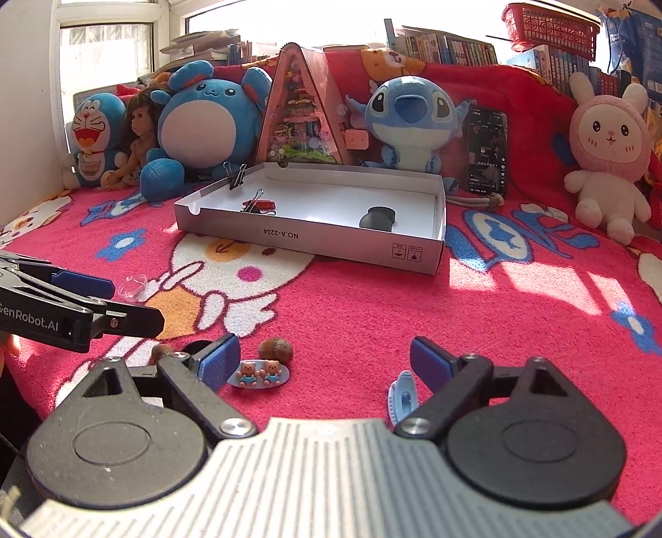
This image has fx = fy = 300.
depth at the walnut seen at 276,350 ... 17.8 centimeters.
range offset point 321,152 behind the bear hair clip seen at 261,372 ... 31.5 centimeters.
farther target (the shallow white box lid seen at 314,240, the phone seen at 486,150) ... The phone.
farther target (point 173,337, the blue hair clip seen at 402,396) ... Point 173,337.
proximity winner point 118,79 vs the triangular display house seen at 304,111 ... The triangular display house seen at 304,111.
depth to point 100,92 ... 59.5 centimeters.
